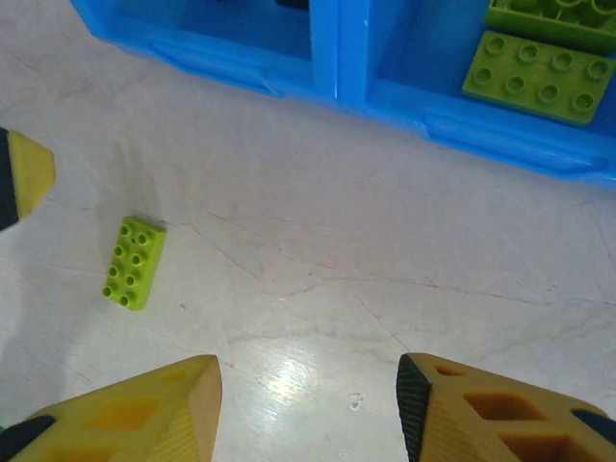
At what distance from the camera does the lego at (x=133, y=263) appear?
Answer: 0.267 m from the camera.
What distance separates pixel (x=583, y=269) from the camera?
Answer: Its depth is about 0.201 m.
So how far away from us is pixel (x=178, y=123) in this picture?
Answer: The depth is 0.265 m.
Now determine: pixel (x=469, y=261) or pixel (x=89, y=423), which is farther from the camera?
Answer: Pixel (x=469, y=261) is further.
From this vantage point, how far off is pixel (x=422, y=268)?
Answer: Close to 0.224 m.
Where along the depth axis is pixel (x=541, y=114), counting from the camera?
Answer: Maybe 0.191 m.
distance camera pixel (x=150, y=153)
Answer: Roughly 0.273 m from the viewpoint.
